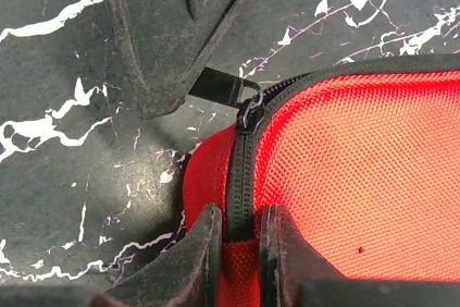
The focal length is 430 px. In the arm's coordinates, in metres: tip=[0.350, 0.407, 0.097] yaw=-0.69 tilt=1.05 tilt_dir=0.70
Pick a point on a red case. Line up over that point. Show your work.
Red case: pixel (455, 168)
Spot straight below the gripper: (205, 217)
Error right in the picture ≈ 0.080 m
Error up in the picture ≈ 0.017 m
Picture right, in the arm's axes = (cos(yaw), sin(yaw)) = (cos(-0.69), sin(-0.69)) = (0.771, -0.637)
Picture up, in the arm's axes = (-sin(yaw), cos(yaw)) = (0.637, 0.771)
Move = error right · picture right + error up · picture up = 0.080 · (0.771, -0.637) + 0.017 · (0.637, 0.771) = (0.073, -0.038) m
Goal = tip + move = (0.350, 0.407) + (0.073, -0.038) = (0.423, 0.369) m
Length of the move = √(0.073² + (-0.038)²) = 0.082 m
Lined up before moving (within 0.02 m)? 0.082 ≥ 0.02, so no
